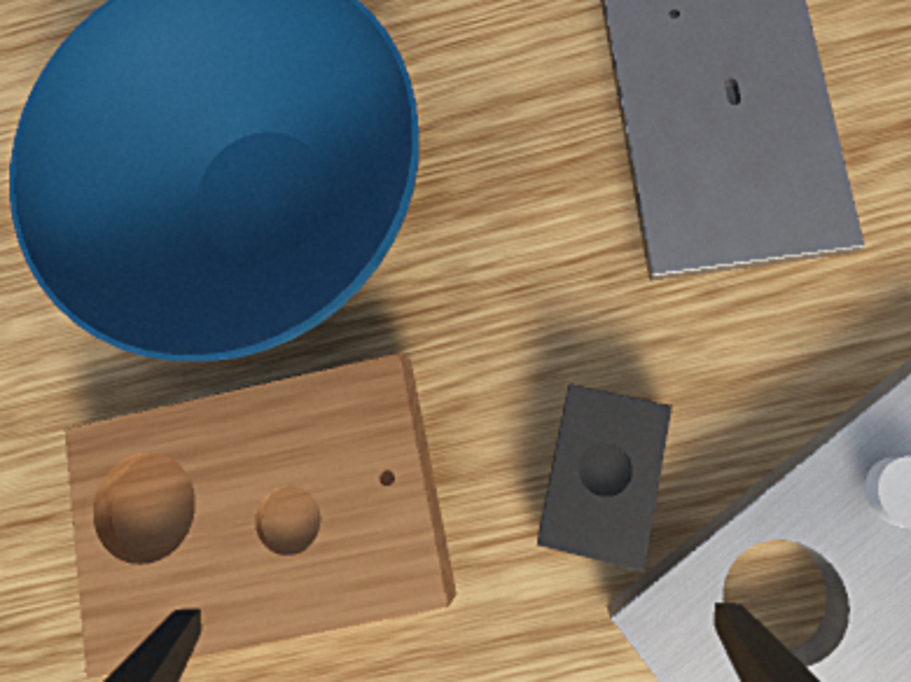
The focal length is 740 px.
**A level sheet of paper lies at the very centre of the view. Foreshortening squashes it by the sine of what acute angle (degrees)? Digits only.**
79

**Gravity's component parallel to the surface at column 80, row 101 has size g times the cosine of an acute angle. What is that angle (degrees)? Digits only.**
30

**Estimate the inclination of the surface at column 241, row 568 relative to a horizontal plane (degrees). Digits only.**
0

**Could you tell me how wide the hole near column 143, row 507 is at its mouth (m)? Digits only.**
0.05

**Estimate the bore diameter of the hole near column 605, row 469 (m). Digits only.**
0.02

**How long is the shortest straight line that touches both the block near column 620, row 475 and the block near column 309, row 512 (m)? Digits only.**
0.04

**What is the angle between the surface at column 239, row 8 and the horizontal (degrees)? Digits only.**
56

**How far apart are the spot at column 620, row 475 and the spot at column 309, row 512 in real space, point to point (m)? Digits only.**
0.14

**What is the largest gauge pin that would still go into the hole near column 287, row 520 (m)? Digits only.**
0.03

